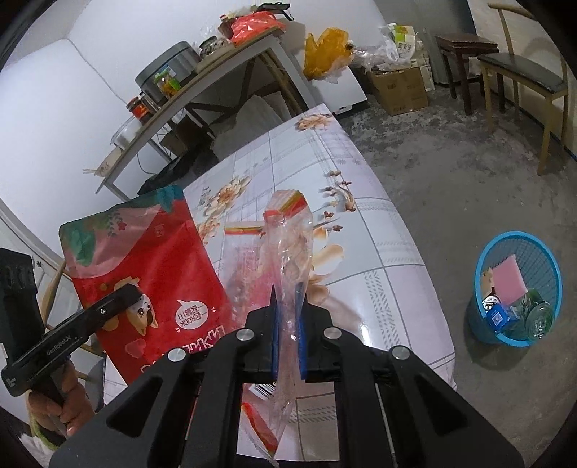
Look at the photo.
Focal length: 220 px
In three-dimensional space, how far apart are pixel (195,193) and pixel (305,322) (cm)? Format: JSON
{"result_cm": 53.4}
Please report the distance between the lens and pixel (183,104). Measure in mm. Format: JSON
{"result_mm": 654}
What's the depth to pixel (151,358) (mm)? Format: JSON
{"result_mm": 149}
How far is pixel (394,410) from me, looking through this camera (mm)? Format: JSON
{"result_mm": 49}
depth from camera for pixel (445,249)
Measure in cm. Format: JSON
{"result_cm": 58.6}
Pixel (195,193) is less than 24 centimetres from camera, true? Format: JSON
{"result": false}
